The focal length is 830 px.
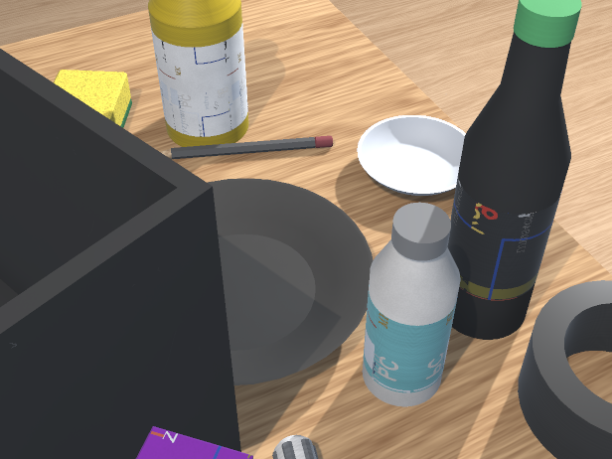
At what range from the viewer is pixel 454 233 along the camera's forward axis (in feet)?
1.647

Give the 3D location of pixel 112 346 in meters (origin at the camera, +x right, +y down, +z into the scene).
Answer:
(-0.074, 0.045, 0.322)

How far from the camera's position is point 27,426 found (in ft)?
1.006

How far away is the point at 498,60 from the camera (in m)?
2.266

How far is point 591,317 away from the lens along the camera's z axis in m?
0.508

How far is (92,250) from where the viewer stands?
11.71 inches

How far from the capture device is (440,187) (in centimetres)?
63.6

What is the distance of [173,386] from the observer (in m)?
0.372

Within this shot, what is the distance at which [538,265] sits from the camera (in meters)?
0.508

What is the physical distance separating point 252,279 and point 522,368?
0.615ft

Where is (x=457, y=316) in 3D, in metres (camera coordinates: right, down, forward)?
(0.098, 0.056, 0.538)

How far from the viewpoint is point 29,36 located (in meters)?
2.344

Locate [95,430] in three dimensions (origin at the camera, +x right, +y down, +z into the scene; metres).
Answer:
(-0.085, 0.081, 0.342)
